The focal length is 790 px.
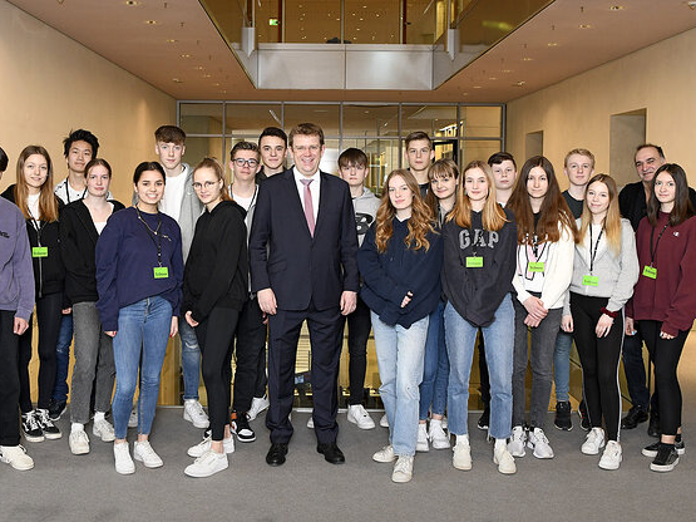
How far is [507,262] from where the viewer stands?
412 cm

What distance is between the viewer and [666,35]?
33.9ft

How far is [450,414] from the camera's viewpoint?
429 cm

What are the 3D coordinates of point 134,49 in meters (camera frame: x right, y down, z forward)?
(-3.21, -3.18, 11.86)

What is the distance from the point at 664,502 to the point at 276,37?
13630 mm

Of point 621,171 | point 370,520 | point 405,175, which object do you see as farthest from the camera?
point 621,171

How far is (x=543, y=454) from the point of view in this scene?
435 centimetres

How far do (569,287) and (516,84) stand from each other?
11.7 metres

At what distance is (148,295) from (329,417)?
3.85ft

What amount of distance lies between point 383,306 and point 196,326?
1.07 m

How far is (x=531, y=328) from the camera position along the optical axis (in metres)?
4.57

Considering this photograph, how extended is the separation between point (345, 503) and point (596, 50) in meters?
9.58

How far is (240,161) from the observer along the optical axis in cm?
466

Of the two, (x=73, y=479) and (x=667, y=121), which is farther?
(x=667, y=121)

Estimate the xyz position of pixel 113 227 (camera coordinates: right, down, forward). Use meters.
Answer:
(-1.23, -0.17, 4.11)

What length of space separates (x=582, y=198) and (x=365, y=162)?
4.37 ft

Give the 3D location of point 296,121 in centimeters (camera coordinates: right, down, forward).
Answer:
(-123, -334, 1886)

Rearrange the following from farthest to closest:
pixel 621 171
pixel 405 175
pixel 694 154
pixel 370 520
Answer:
1. pixel 621 171
2. pixel 694 154
3. pixel 405 175
4. pixel 370 520

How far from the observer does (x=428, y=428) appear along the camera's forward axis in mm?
4694

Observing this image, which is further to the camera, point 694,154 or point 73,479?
point 694,154

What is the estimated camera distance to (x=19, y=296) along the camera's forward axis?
13.6 ft

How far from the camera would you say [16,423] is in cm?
413

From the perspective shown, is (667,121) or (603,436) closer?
(603,436)
